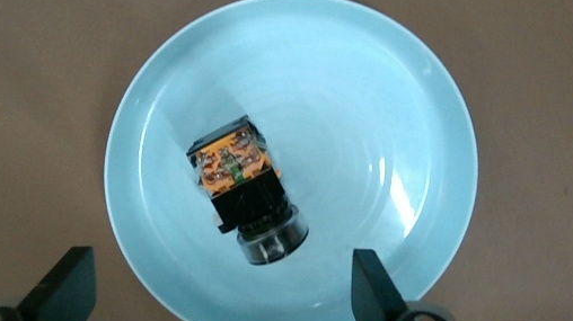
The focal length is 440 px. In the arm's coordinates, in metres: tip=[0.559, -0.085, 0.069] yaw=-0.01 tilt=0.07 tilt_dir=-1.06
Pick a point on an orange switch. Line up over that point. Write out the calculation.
Orange switch: at (244, 190)
Going straight down, the gripper lands at: (225, 224)
Offset right in the picture: about 0.009 m
Offset up in the picture: about 0.016 m
Picture right, in the arm's axes = (cos(yaw), sin(yaw)) = (cos(-0.01), sin(-0.01)) = (1.000, -0.010)
Picture up, in the arm's axes = (-sin(yaw), cos(yaw)) = (0.010, 1.000)
Move = offset right * picture right + offset up * picture up = 0.009 * (1.000, -0.010) + 0.016 * (0.010, 1.000) = (0.009, 0.016) m
Goal = tip + move = (0.559, -0.085) + (0.009, 0.016) = (0.568, -0.069) m
Distance to move = sqrt(0.009^2 + 0.016^2) = 0.018 m
Lined up to begin with (within 0.02 m)? 0.018 < 0.02, so yes
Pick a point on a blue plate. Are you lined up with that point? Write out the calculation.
Blue plate: at (384, 115)
Going straight down, the gripper lands at: (225, 224)
Offset right in the picture: about 0.083 m
Offset up in the picture: about 0.047 m
Picture right, in the arm's axes = (cos(yaw), sin(yaw)) = (cos(-0.01), sin(-0.01)) = (1.000, -0.010)
Picture up, in the arm's axes = (-sin(yaw), cos(yaw)) = (0.010, 1.000)
Move = offset right * picture right + offset up * picture up = 0.083 * (1.000, -0.010) + 0.047 * (0.010, 1.000) = (0.083, 0.046) m
Goal = tip + move = (0.559, -0.085) + (0.083, 0.046) = (0.642, -0.039) m
Distance to move = sqrt(0.083^2 + 0.046^2) = 0.095 m
Lined up (within 0.02 m)? 0.095 >= 0.02, so no
